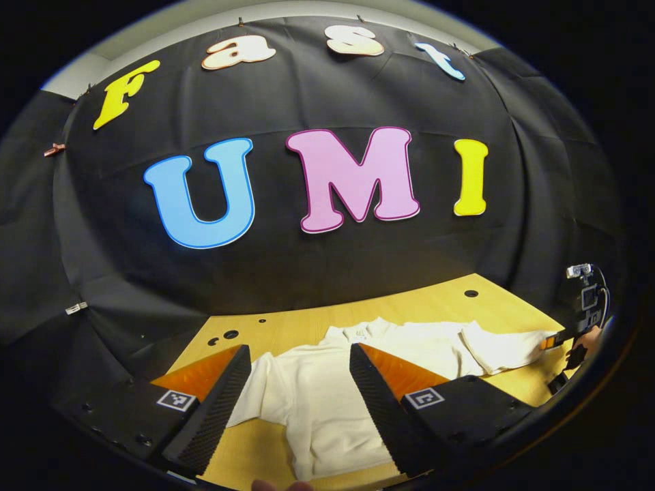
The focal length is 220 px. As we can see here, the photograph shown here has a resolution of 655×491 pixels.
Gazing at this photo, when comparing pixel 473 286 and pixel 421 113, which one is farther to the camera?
pixel 473 286

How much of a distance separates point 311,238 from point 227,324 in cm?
46.4

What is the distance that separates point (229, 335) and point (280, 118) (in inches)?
29.67

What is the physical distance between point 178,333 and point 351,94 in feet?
3.592

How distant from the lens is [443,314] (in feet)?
1.900

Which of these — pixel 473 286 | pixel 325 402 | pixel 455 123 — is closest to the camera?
pixel 325 402

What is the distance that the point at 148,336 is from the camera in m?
0.546

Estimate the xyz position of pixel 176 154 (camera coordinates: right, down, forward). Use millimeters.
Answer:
(-407, -296, 450)

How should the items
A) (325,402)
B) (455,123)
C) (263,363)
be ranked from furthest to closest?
(455,123) > (263,363) > (325,402)

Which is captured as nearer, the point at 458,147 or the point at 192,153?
the point at 192,153

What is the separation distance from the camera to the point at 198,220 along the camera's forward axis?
523 mm

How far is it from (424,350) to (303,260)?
43.8 cm

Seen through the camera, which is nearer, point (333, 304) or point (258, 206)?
point (258, 206)

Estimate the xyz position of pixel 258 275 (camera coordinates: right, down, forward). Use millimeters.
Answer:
(-210, 104, 644)

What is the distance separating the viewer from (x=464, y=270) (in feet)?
2.508

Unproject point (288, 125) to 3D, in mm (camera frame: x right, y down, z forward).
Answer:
(-90, -358, 485)

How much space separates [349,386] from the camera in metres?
0.361

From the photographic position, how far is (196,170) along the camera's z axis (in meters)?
0.481

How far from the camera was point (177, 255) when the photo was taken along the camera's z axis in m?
0.562

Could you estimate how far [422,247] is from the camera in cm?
68.2

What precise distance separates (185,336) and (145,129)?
33.76 inches

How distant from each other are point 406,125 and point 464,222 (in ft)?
1.383

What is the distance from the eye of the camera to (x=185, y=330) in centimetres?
65.5
